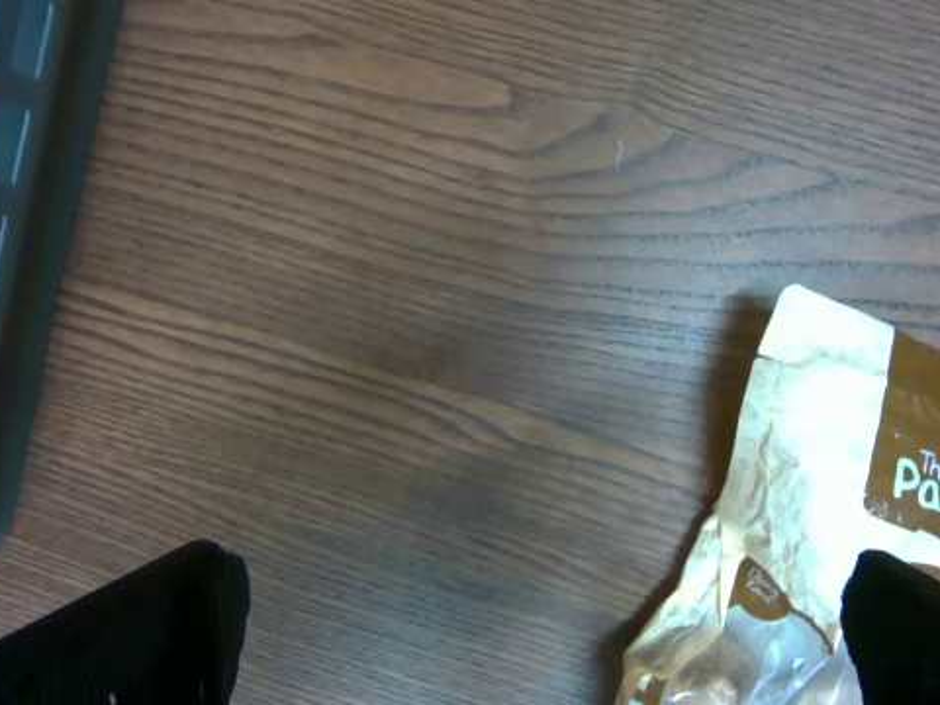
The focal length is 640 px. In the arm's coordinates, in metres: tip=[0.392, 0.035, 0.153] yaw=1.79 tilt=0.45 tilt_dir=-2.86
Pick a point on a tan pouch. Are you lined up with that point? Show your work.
Tan pouch: pixel (901, 459)
Spot straight below the gripper: (547, 436)
Gap right in the picture ≈ 0.116 m
Gap up in the picture ≈ 0.000 m
Picture right, in the arm's axes = (cos(yaw), sin(yaw)) = (cos(1.79), sin(1.79)) = (-0.217, 0.976)
Picture up, in the arm's axes = (-sin(yaw), cos(yaw)) = (-0.976, -0.217)
Move = gap right × picture right + gap up × picture up = 0.116 × (-0.217, 0.976) + 0.000 × (-0.976, -0.217) = (-0.025, 0.113) m
Goal = tip + move = (0.392, 0.035) + (-0.025, 0.113) = (0.367, 0.148) m
Distance to move = √((-0.025)² + 0.113²) = 0.116 m
Lined up (within 0.02 m)? 0.116 ≥ 0.02, so no
